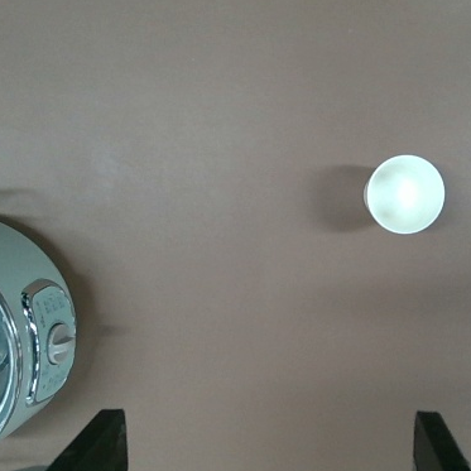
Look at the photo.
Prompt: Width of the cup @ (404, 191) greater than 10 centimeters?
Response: No

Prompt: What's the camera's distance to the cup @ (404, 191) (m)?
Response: 0.514 meters

